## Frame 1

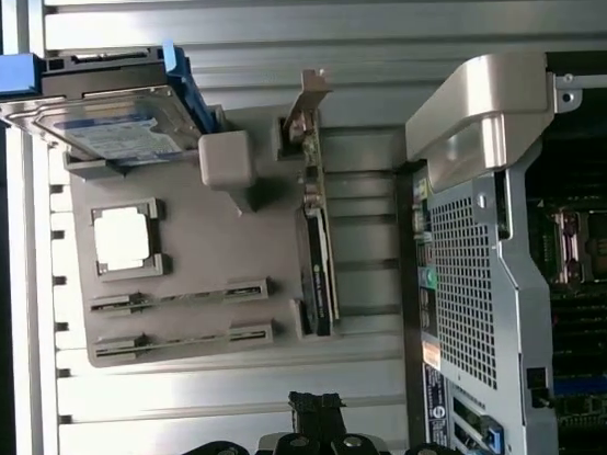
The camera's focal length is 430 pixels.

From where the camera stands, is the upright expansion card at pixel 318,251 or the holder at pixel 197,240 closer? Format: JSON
{"result": "upright expansion card"}
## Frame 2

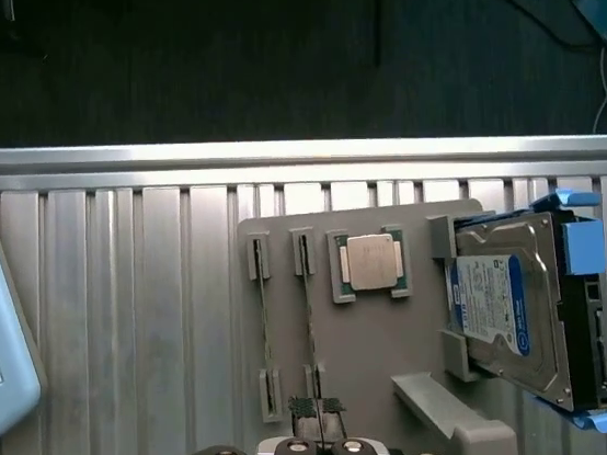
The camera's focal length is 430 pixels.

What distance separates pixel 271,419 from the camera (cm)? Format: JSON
{"result_cm": 32.4}
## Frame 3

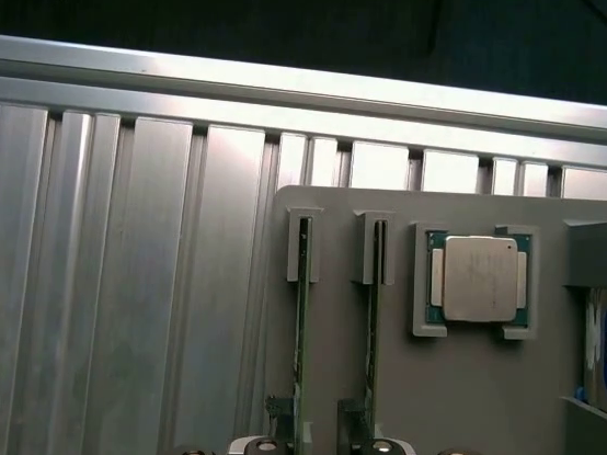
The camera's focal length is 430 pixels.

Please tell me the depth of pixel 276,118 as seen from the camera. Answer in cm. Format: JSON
{"result_cm": 24.2}
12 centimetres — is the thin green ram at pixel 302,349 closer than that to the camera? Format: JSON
{"result": false}
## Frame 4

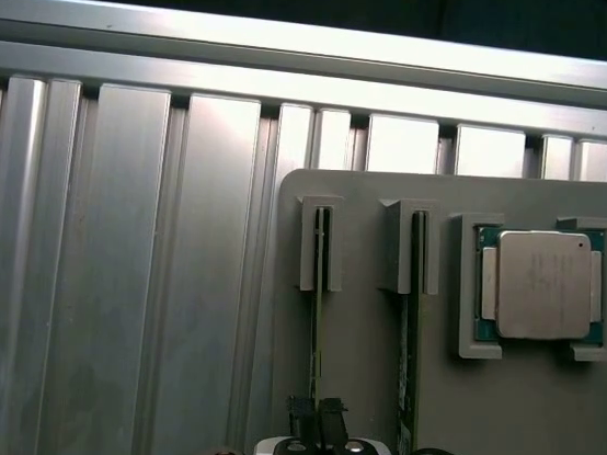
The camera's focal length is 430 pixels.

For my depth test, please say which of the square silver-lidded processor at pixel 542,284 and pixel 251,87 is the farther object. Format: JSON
{"result": "pixel 251,87"}
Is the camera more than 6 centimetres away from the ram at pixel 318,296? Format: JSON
{"result": true}
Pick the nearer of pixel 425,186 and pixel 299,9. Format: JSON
{"result": "pixel 425,186"}
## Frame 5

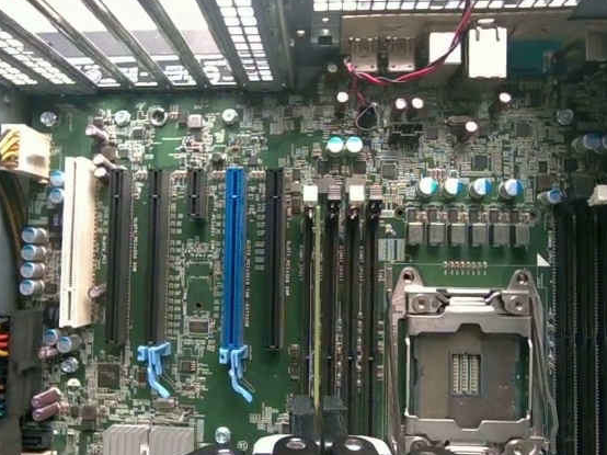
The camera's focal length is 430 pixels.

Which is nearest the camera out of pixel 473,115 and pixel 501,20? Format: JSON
{"result": "pixel 501,20"}
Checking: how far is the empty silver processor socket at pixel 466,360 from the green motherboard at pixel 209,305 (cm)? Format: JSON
{"result_cm": 13.2}
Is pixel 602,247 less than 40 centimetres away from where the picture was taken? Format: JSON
{"result": true}
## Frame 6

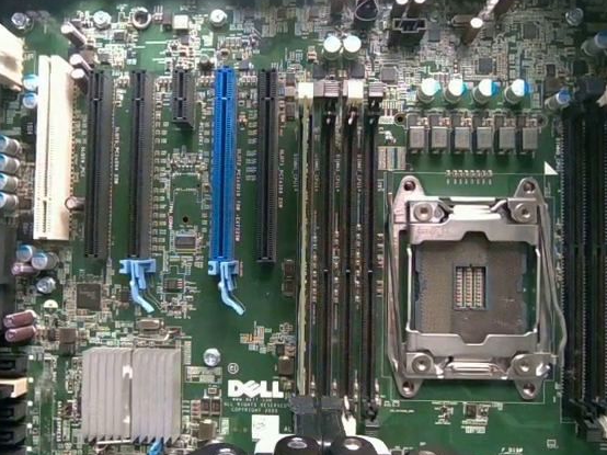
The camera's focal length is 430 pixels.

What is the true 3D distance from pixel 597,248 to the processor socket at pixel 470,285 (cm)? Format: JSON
{"result_cm": 6.2}
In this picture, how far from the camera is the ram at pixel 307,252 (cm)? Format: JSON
{"result_cm": 20.5}
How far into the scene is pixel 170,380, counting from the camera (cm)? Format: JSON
{"result_cm": 19.6}
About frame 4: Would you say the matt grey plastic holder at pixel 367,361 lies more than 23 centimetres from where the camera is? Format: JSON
{"result": false}
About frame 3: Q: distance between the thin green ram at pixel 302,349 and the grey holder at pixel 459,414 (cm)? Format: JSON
{"result_cm": 9.5}
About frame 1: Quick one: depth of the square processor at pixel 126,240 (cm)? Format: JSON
{"result_cm": 34.8}
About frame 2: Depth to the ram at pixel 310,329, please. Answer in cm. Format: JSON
{"result_cm": 34.6}
